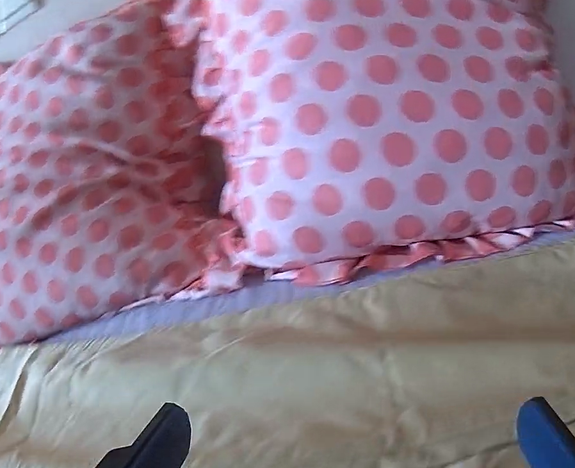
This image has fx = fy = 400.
The surface at column 112, row 319 lies at roughly 40.4 centimetres from the camera.
In camera coordinates, the surface at column 526, row 427 has a depth of 8.5 centimetres.
Of the surface at column 411, row 99 and the surface at column 504, row 379, the one with the larger depth is the surface at column 411, row 99.
